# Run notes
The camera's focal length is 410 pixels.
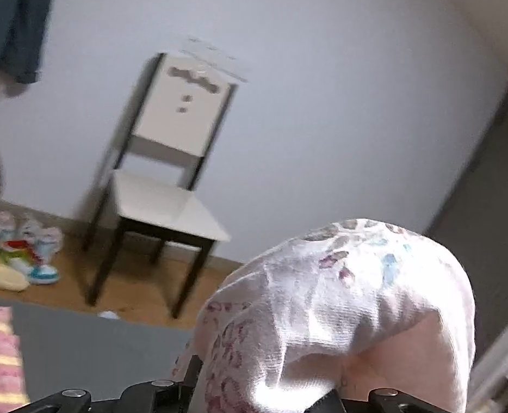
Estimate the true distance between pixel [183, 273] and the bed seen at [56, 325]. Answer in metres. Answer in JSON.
{"value_m": 1.33}
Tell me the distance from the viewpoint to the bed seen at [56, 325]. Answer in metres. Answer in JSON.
{"value_m": 0.58}
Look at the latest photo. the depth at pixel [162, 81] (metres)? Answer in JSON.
{"value_m": 1.54}
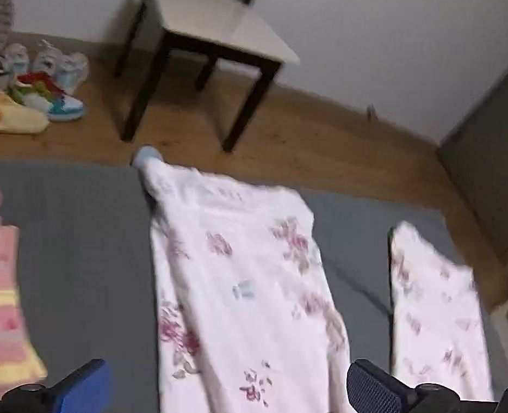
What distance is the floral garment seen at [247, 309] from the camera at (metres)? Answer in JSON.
{"value_m": 0.40}
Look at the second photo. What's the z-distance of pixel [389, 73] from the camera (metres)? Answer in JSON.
{"value_m": 1.95}
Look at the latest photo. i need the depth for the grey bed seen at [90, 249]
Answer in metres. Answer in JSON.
{"value_m": 0.36}
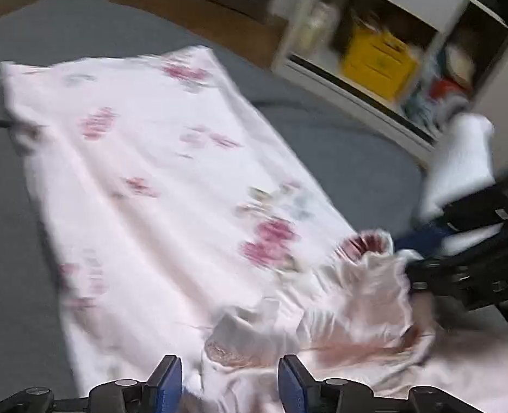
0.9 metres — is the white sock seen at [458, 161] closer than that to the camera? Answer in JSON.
{"value": true}
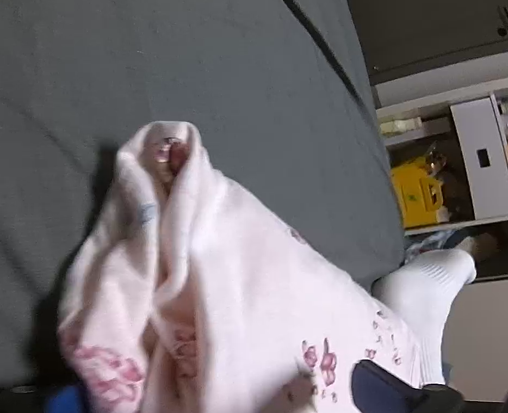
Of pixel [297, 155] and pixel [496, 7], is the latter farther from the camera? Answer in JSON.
{"value": true}
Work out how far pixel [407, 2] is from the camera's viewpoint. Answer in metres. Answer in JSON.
{"value_m": 1.94}
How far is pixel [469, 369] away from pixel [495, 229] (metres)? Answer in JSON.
{"value_m": 0.64}
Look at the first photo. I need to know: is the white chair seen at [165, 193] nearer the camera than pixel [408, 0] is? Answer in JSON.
{"value": true}
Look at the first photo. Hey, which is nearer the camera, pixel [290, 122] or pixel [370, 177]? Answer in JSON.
{"value": "pixel [290, 122]"}
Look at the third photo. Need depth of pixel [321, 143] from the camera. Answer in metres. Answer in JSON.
{"value_m": 0.45}
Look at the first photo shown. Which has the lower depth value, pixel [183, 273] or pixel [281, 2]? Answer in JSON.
{"value": "pixel [281, 2]"}
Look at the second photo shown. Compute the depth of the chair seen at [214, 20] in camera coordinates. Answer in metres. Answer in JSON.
{"value_m": 1.11}
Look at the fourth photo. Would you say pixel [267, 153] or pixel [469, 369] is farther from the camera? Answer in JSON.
{"value": "pixel [469, 369]"}
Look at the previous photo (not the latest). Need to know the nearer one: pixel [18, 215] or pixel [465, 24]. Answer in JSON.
{"value": "pixel [18, 215]"}
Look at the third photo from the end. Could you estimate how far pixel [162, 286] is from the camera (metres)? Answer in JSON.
{"value_m": 0.37}
